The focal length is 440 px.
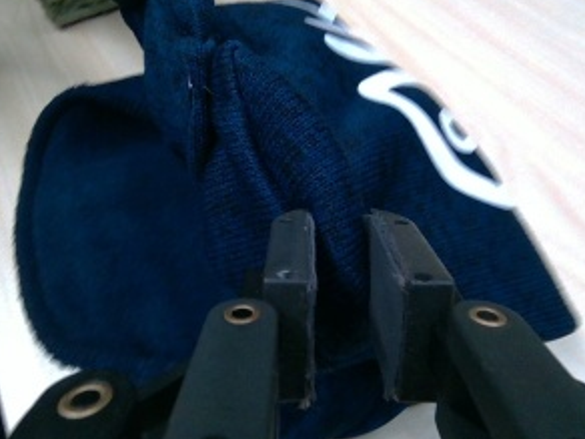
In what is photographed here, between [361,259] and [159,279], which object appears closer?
[361,259]

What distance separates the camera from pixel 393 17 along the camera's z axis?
0.278 metres

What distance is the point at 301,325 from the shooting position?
0.073 metres

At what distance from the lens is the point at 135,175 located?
0.664 feet

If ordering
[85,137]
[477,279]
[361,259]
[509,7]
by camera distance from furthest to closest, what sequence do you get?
[509,7] > [85,137] > [477,279] > [361,259]

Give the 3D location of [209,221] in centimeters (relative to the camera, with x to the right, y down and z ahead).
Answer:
(-2.0, 0.0, 10.7)

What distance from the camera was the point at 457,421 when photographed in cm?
6.6

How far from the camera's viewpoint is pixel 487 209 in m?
0.147

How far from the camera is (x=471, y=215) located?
0.144 m

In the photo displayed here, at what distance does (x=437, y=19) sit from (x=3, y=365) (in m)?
0.298

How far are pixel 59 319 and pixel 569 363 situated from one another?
0.194 meters

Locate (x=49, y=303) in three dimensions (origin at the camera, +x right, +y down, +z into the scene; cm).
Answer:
(-9.4, 3.2, 16.9)

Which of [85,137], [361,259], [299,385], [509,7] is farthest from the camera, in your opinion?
[509,7]

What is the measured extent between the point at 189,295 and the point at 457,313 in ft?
0.409

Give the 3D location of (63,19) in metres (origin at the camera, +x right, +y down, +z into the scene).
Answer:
(-0.157, -0.138, 0.296)

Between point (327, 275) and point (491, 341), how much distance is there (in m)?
0.042

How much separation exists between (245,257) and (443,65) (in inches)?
7.99

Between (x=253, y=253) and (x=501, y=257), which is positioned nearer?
(x=253, y=253)

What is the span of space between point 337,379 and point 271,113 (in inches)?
2.81

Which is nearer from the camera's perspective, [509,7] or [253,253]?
[253,253]

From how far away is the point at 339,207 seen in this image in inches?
3.85

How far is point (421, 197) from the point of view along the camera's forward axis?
140 millimetres

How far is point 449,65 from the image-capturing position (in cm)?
25.1
